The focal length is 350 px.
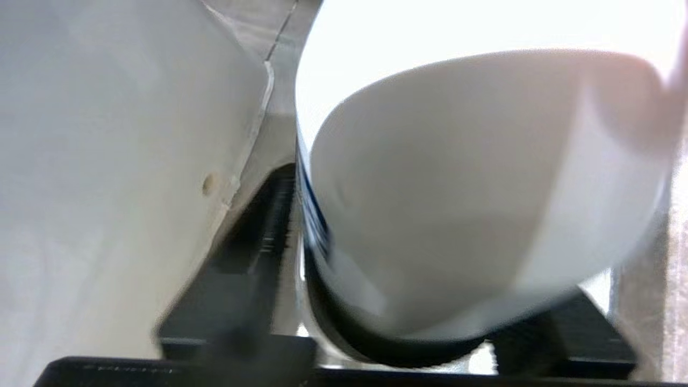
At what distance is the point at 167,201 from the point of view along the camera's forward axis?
0.212 meters

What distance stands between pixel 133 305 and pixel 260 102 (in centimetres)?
17.4

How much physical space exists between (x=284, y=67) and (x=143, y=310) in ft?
0.746

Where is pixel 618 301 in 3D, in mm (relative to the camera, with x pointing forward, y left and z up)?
(254, -201, -82)

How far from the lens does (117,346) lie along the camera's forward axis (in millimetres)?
206

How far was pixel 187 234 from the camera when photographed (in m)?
0.235

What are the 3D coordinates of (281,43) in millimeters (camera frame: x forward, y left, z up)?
(325, 61, 139)

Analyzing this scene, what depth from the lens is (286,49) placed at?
0.324 metres

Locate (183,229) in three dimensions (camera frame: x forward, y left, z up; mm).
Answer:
(228, 108, -25)

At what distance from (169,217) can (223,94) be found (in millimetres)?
89

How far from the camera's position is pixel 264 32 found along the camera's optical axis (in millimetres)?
330

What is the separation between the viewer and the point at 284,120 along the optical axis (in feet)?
1.004

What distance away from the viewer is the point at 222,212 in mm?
272

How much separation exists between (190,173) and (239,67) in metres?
0.085

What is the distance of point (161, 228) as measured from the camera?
211 mm

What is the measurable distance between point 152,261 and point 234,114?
0.371 feet

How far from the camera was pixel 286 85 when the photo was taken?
12.51 inches
